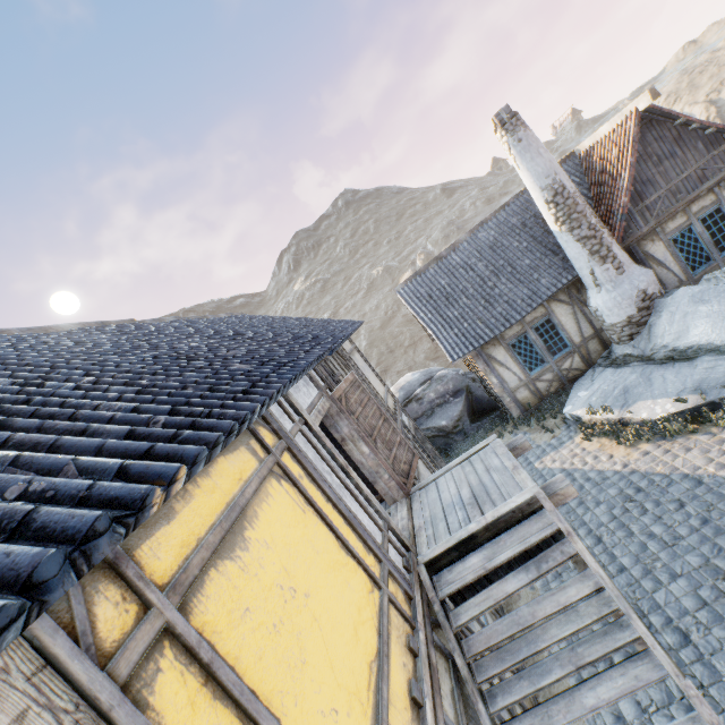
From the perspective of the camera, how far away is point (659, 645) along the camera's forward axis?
10.4 feet

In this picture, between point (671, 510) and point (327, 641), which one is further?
point (671, 510)

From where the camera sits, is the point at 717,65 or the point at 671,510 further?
the point at 717,65

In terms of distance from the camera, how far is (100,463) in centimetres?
154

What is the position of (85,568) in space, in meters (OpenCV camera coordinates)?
(-0.86, 0.63, 1.12)

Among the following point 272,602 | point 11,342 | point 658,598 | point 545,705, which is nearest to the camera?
point 272,602

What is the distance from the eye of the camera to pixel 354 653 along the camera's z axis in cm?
275

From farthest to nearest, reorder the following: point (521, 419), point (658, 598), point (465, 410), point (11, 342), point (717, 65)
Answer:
point (717, 65) > point (465, 410) > point (521, 419) > point (658, 598) > point (11, 342)

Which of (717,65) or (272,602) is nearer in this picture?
(272,602)

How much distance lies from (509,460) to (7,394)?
17.7ft

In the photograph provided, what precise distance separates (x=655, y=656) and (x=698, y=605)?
2.91m

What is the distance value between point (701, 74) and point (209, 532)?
66.2 m

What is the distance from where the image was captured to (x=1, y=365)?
331cm

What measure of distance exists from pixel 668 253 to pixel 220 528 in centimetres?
1328

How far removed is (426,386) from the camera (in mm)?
14234

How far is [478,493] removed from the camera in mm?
5043

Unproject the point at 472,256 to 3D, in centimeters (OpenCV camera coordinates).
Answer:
(388, -372, 1274)

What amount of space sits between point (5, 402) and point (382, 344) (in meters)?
46.5

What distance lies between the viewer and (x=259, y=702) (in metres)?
1.87

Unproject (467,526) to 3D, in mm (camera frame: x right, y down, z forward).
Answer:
(1319, 2060, 4562)

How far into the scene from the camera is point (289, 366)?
391 cm

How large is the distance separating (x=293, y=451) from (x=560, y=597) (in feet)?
10.2

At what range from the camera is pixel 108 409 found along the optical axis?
2.29 metres
